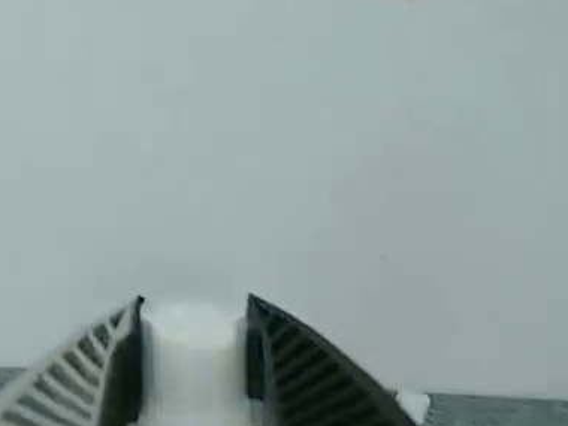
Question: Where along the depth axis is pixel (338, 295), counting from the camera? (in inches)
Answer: ~22in

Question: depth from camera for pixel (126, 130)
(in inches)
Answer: ~18in

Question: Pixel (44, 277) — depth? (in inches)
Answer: ~19in

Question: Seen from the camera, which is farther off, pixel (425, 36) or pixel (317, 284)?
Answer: pixel (317, 284)

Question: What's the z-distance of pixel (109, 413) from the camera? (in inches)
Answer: ~4in

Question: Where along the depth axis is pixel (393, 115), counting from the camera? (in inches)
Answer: ~19in

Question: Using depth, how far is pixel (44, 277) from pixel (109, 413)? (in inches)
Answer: ~17in

